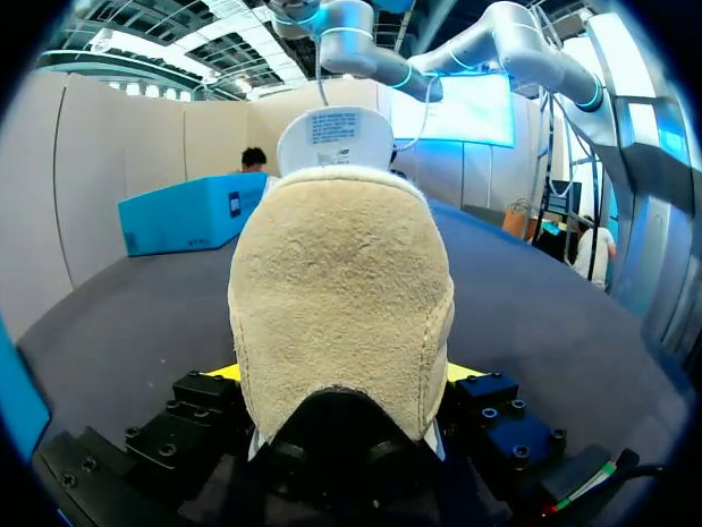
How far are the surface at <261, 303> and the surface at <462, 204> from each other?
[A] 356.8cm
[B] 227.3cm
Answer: [B]
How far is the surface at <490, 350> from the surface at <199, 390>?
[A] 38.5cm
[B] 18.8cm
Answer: [B]
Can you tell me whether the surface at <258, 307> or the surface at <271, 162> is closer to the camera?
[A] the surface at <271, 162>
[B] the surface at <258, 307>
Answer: [B]
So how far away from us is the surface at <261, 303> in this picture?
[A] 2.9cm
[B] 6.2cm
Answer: [B]
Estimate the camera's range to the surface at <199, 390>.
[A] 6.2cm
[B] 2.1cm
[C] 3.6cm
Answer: [A]
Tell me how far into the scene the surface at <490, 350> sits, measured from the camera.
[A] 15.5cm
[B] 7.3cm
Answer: [A]
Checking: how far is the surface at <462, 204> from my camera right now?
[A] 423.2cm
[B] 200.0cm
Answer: [B]
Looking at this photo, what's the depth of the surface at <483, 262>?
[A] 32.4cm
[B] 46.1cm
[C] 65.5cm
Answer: [A]
